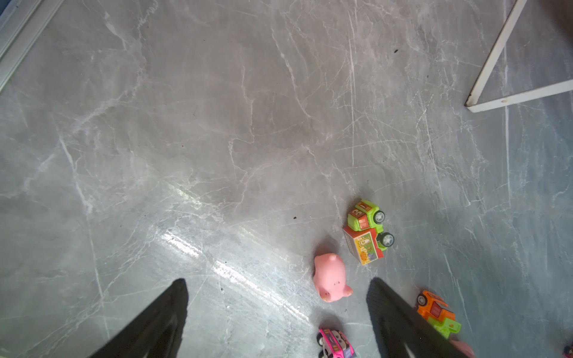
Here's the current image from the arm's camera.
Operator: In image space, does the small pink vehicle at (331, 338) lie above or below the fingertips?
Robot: The small pink vehicle at (331, 338) appears below the fingertips in the camera image.
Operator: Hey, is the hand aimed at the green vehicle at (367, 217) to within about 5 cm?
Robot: no
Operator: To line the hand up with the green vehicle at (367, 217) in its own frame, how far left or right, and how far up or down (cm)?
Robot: In gripper coordinates, pointing the fingers straight at the green vehicle at (367, 217) calls for a shift of 8.6 cm to the right and 3.2 cm down.
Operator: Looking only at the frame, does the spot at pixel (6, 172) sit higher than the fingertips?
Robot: Yes.
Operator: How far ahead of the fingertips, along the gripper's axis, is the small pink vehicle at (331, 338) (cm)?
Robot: The small pink vehicle at (331, 338) is 5.6 cm ahead.
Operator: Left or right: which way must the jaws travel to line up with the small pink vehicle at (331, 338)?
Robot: Right.
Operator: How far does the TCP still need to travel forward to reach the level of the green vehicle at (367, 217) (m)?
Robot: 0.092 m or so.
